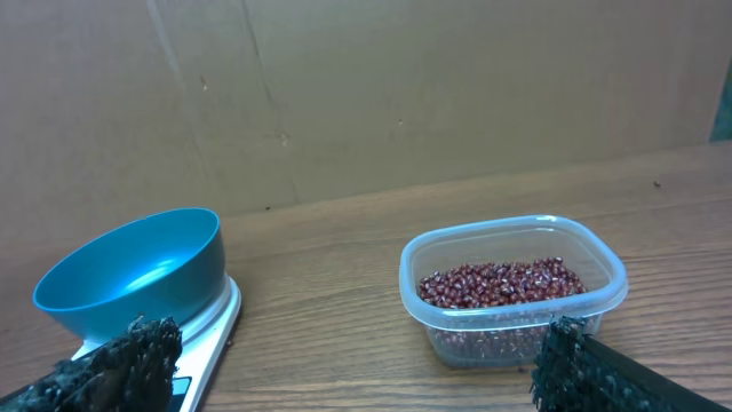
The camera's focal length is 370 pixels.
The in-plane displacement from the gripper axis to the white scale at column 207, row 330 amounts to 15.1 centimeters left and 18.7 centimeters down.
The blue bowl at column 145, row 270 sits 42.8 centimeters from the camera.
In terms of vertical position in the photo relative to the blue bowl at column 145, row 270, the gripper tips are further down.
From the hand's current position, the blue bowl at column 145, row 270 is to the left.
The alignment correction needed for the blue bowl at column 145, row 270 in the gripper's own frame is 25.4 centimeters left and 17.7 centimeters down.
